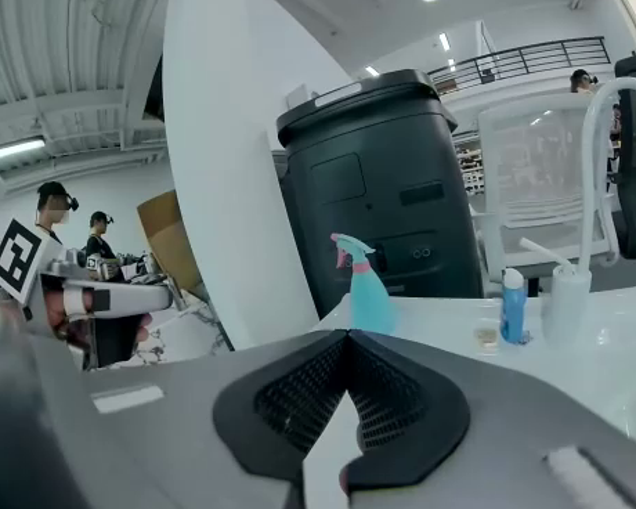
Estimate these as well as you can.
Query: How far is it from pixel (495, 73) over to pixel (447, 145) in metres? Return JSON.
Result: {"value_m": 5.576}
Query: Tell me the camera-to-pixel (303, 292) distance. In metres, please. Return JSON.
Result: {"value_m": 0.679}
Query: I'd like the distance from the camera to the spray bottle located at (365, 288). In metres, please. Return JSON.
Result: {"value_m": 0.360}
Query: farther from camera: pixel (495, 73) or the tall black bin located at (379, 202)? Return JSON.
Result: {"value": "pixel (495, 73)"}
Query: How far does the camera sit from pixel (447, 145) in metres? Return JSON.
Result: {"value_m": 0.439}
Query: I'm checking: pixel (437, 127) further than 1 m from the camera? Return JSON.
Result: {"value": false}
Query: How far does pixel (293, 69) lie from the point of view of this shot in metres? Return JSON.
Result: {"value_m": 1.791}
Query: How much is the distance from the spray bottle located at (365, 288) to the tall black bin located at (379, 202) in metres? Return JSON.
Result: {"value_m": 0.275}
